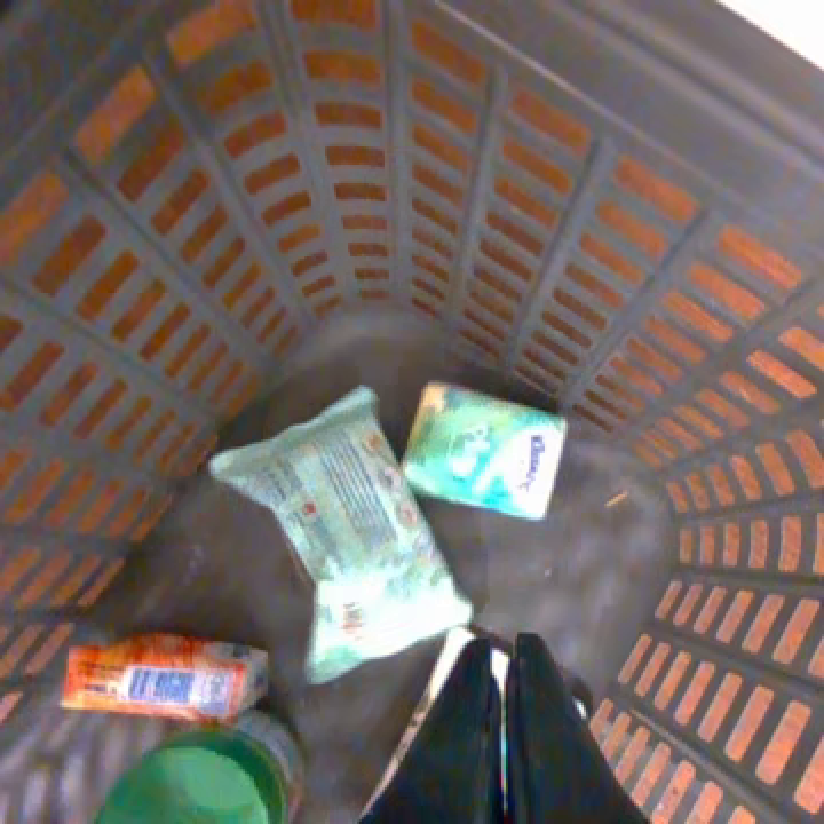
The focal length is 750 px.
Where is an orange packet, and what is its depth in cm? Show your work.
Location: (170, 676)
Endpoints: (67, 666), (265, 686)
Size in the image = sqrt((265 - 67)^2 + (686 - 666)^2) = 199 px
Real size ≈ 8.3 cm
Depth = focal length * real size / size in the image = 750 * 8.3 / 199 = 31.3 cm
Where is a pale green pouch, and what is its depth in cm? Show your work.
Location: (321, 472)
Endpoints: (290, 428), (395, 652)
Size in the image = sqrt((395 - 290)^2 + (652 - 428)^2) = 247 px
Real size ≈ 12.2 cm
Depth = focal length * real size / size in the image = 750 * 12.2 / 247 = 37.0 cm
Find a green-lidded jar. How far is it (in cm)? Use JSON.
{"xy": [220, 777], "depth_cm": 28.5}
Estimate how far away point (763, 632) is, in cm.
27.6
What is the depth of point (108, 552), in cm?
33.6
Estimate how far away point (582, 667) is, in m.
0.38
